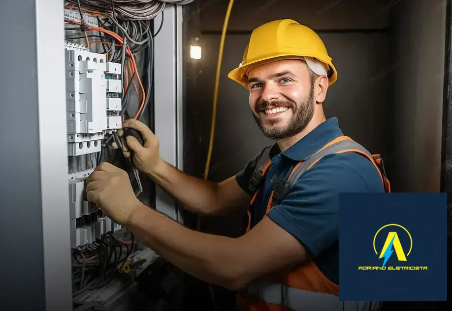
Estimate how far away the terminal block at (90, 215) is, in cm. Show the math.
Edges: (90, 169), (90, 243)
Physical size ≈ 19.9 cm
Size in pixels = 243 - 169 = 74 px
Focal length ≈ 380 px
Depth = focal length · physical size / size in pixels = 380 · 19.9 / 74 = 102.2 cm
